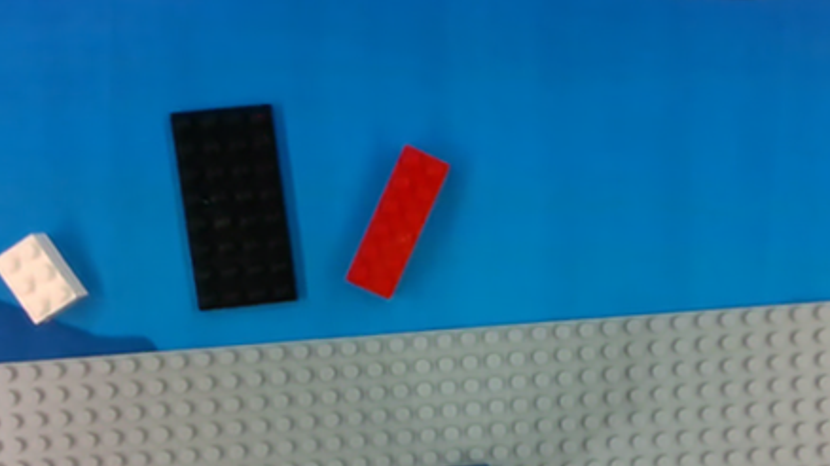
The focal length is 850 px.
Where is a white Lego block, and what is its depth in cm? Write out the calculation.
Location: (38, 275)
Opposite edges: (16, 245), (62, 310)
Span in the image = √((62 − 16)² + (310 − 245)²) = 80 px
Actual span ≈ 2.4 cm
Distance = focal length × actual span / span in the image = 850 × 2.4 / 80 = 25.5 cm
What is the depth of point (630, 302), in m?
0.287
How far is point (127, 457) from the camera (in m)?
0.285
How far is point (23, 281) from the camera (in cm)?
26.9
